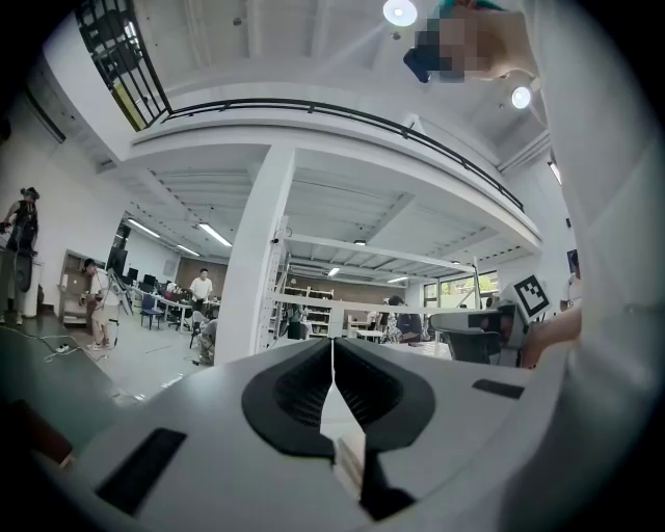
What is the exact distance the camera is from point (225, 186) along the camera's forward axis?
2.016 metres

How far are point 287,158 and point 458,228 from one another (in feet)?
10.209

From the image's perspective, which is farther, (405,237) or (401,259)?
(405,237)

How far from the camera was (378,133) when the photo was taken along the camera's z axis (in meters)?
1.249

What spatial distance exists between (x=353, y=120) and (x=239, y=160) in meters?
1.621

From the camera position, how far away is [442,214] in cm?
220.5

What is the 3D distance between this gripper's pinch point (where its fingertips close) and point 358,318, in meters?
5.845

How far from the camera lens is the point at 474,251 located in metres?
3.347

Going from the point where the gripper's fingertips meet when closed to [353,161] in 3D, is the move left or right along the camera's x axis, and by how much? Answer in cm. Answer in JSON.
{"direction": "right", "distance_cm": 20.7}

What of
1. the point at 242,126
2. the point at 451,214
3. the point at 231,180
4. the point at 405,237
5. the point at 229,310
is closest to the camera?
the point at 229,310

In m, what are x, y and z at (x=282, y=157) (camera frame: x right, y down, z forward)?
(-0.388, -0.854, 1.109)

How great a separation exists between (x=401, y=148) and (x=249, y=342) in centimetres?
205.0

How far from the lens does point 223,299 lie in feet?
2.651

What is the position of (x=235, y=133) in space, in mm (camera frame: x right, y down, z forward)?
(-904, -1236, 1114)

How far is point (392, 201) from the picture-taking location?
6.897 feet

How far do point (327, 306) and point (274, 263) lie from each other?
0.451 metres

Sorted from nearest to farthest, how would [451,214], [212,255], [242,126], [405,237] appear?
[242,126] < [451,214] < [405,237] < [212,255]

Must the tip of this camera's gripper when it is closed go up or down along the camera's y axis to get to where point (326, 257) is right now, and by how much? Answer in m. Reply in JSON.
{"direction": "up", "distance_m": 0.104}

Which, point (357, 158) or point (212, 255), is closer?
point (357, 158)

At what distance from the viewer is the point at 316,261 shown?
5.426ft

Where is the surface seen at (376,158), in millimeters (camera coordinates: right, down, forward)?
(435, -970, 1277)

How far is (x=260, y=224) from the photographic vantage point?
37.33 inches

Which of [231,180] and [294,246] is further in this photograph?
[231,180]

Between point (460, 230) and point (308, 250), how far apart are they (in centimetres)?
304.1

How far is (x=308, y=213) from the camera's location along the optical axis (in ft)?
8.705

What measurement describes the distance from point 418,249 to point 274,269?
12.327ft

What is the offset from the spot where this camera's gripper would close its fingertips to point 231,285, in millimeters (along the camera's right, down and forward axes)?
(-589, 82, 724)
